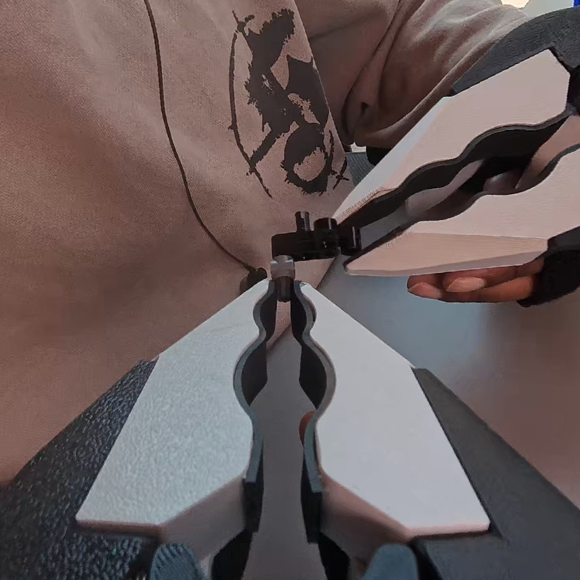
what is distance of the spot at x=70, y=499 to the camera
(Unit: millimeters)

approximately 64 millimeters

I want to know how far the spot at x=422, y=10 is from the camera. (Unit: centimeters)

approximately 33 centimeters

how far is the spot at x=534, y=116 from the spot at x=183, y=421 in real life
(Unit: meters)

approximately 0.15 meters

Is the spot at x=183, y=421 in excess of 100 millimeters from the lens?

no

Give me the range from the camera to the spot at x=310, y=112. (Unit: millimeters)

approximately 326 millimeters

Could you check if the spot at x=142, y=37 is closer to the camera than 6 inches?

no

